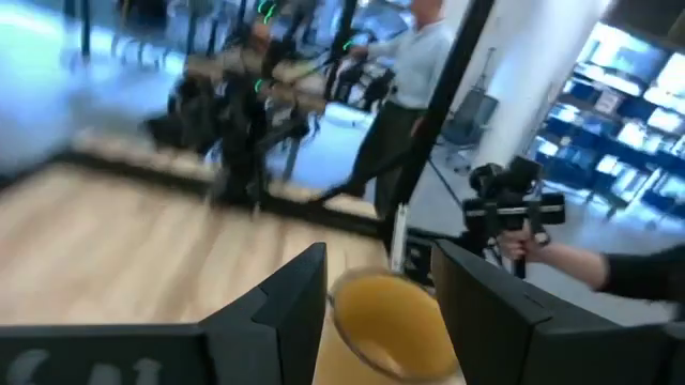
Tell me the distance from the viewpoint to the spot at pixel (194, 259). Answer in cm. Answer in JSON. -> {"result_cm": 60}
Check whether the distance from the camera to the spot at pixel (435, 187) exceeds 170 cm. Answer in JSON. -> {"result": true}
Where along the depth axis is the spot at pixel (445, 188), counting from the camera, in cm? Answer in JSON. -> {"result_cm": 364}
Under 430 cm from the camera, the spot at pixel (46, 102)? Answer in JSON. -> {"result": true}
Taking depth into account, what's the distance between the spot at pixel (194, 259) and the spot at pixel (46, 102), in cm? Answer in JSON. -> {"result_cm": 308}
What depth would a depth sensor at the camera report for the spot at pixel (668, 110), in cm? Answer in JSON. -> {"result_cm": 348}
